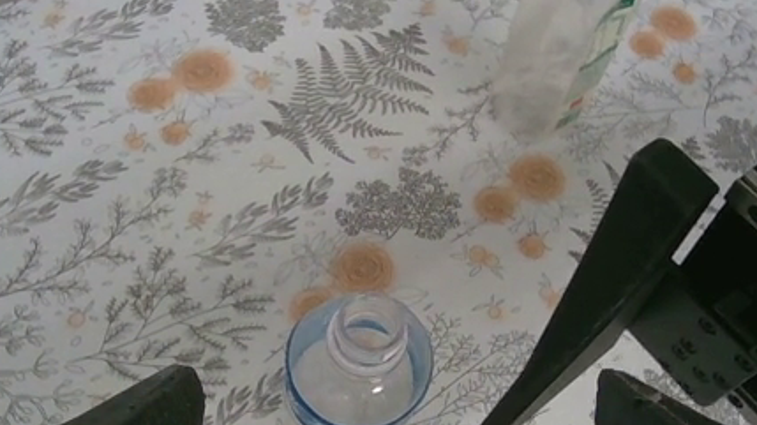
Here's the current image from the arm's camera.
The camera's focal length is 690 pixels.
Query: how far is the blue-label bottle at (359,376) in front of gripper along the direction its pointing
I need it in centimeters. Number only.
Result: 6.8
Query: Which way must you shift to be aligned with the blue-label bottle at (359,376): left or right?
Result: left
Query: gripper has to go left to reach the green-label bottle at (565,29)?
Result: No
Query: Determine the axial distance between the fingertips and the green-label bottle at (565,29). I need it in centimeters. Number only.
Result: 30.7
